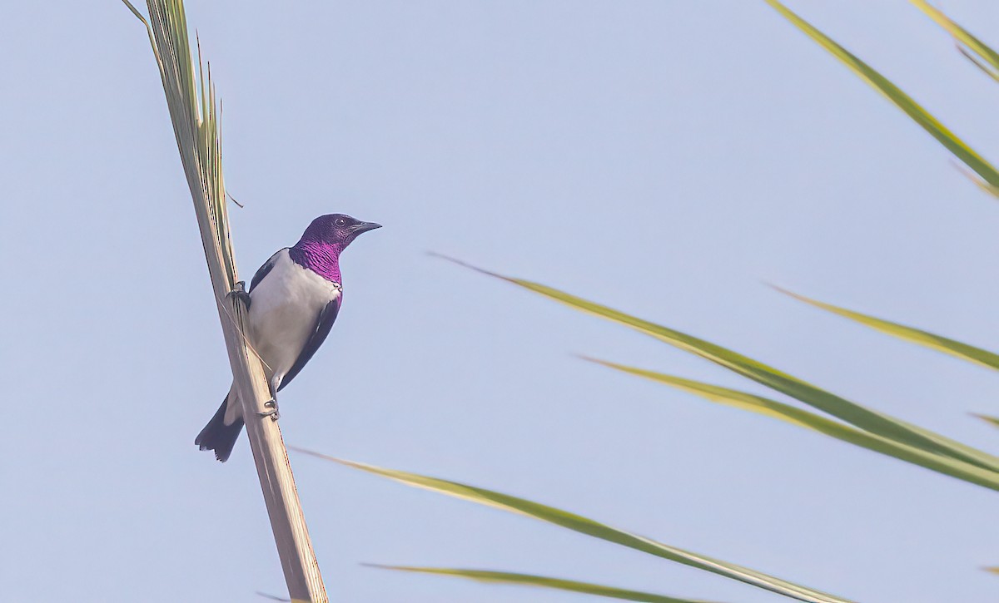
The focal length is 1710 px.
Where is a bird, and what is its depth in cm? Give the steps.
Pixel: (288, 318)
Edge pixels: (216, 457), (341, 214)
Apparent span = sqrt((341 - 216)^2 + (457 - 214)^2) = 273 px
Actual span: about 15.5 cm
Distance = focal length * actual span / apparent span = 1710 * 15.5 / 273 = 97.1 cm
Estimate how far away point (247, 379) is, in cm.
57.2
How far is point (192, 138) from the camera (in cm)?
56.5
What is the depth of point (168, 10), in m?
0.541
